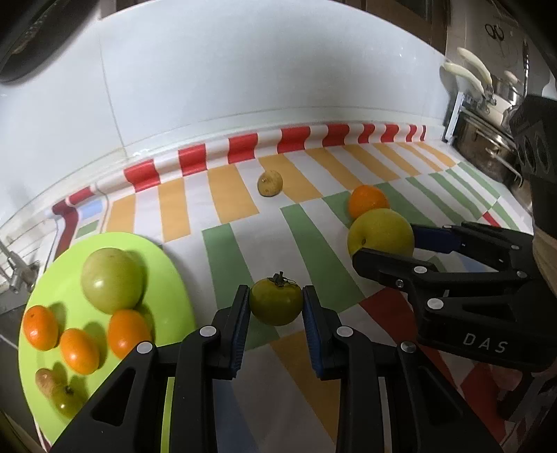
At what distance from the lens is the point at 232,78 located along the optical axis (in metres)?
0.216

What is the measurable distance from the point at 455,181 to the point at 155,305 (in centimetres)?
45.5

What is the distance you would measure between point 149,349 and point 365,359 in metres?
0.079

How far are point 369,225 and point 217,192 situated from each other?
6.50 inches

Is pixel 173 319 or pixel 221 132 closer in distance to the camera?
pixel 173 319

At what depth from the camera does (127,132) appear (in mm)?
201

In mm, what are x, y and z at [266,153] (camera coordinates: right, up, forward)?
(-16, 101, 287)

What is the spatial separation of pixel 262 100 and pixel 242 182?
0.397ft

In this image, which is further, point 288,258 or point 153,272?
point 288,258

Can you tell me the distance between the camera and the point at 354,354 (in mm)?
63

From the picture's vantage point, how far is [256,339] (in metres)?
0.124

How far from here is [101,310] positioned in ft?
0.333

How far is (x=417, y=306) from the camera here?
0.072 m

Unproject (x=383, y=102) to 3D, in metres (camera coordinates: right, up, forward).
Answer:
(0.197, 0.235, 0.321)

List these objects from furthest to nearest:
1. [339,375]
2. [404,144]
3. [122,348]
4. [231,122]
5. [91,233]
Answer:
[404,144]
[231,122]
[91,233]
[122,348]
[339,375]

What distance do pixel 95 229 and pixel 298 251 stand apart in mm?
240

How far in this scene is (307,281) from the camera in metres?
0.155

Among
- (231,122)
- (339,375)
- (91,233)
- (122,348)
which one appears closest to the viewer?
(339,375)

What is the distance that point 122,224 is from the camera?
0.646 ft

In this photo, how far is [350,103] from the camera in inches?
11.92

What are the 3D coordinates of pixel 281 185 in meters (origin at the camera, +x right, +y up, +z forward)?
(0.004, 0.043, 0.223)

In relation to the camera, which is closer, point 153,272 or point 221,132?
point 153,272

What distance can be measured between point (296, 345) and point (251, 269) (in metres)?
0.067
